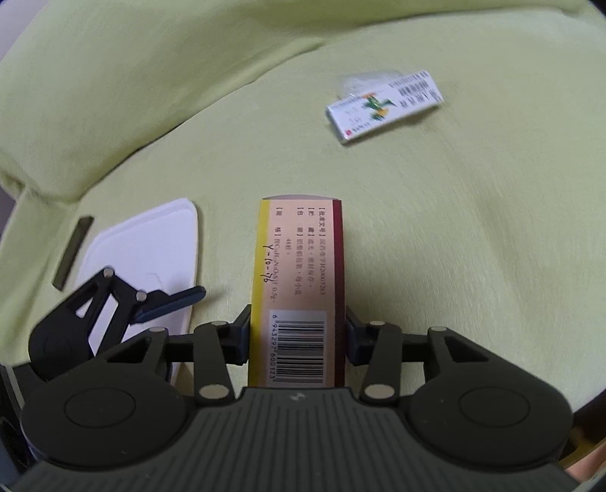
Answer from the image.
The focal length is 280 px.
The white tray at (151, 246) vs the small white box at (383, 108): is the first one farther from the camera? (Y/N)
Y

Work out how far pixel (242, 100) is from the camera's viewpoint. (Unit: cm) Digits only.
41.5

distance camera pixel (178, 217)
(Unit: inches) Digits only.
12.1

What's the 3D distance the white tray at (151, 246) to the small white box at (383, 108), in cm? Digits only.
29.6

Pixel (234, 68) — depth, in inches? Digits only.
16.7

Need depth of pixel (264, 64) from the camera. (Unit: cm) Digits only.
43.2

